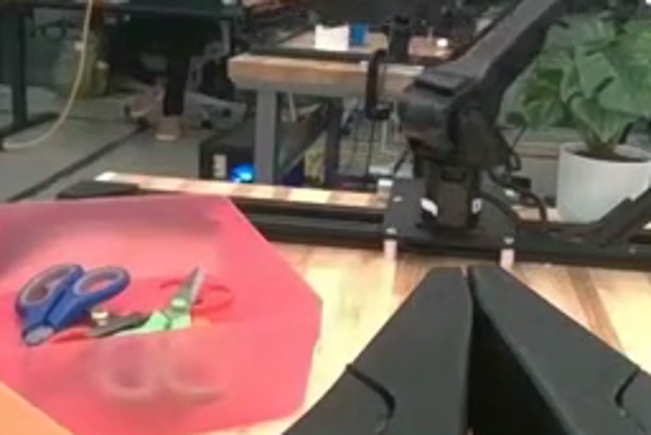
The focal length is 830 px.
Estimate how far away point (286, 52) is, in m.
2.17
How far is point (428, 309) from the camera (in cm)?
9.0
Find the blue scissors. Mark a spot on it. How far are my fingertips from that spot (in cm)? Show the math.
Where the fingertips would meet: pixel (475, 305), depth ~ 11.0 cm
Blue scissors: pixel (64, 293), depth ~ 58.7 cm
Forward = object depth - fingertip depth = 58.7 - 11.0 = 47.7 cm
Right of the fingertips ~ -24.9 cm
Down from the fingertips ~ 7.6 cm
Total distance = sqrt(forward**2 + right**2 + down**2) = sqrt(47.7**2 + (-24.9)**2 + 7.6**2) = 54.3 cm
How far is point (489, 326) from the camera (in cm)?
8.6
